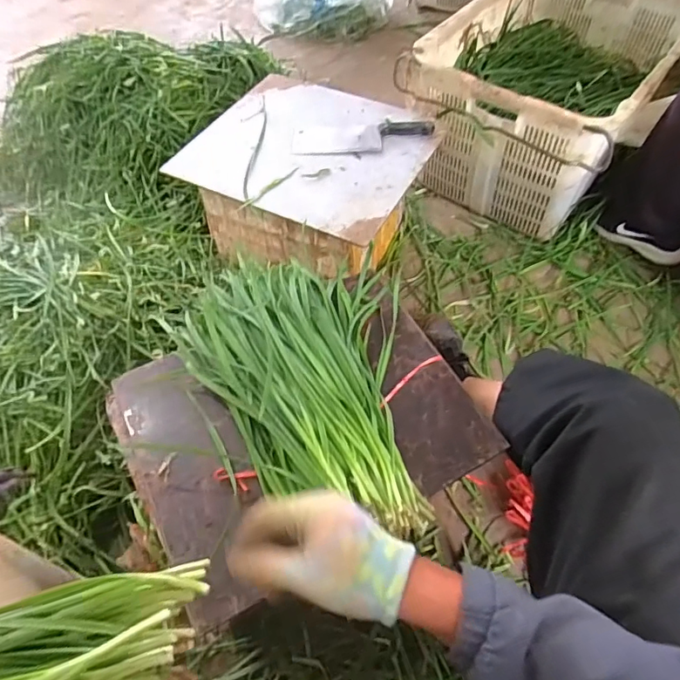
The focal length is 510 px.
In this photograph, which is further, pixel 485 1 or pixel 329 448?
pixel 485 1

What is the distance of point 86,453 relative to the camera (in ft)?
3.040

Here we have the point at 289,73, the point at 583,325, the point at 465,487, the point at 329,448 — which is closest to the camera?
the point at 329,448

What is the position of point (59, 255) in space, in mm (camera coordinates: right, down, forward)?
(-605, -183, 1114)

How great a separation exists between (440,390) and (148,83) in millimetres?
1120

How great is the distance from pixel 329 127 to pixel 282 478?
2.402 feet

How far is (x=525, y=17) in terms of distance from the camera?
4.245ft

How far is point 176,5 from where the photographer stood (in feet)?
6.660

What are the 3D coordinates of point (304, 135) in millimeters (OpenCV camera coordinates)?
(-72, -418, 1022)

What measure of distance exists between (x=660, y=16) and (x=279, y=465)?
50.80 inches

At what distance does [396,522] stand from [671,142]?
0.835 m

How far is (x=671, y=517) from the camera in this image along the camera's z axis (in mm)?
453

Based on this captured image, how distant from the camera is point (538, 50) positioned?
121.3 cm

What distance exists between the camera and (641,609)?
0.449 m

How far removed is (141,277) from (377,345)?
0.627 metres

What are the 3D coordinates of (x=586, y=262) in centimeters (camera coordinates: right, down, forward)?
(57.4, -18.0, 114.7)

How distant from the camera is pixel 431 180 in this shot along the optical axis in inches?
49.60

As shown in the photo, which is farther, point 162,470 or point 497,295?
point 497,295

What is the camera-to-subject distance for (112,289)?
1080mm

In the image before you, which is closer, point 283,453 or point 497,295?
point 283,453

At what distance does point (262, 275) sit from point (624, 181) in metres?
0.798

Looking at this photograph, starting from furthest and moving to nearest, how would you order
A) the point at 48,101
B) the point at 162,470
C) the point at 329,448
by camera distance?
1. the point at 48,101
2. the point at 162,470
3. the point at 329,448

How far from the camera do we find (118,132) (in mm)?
1306
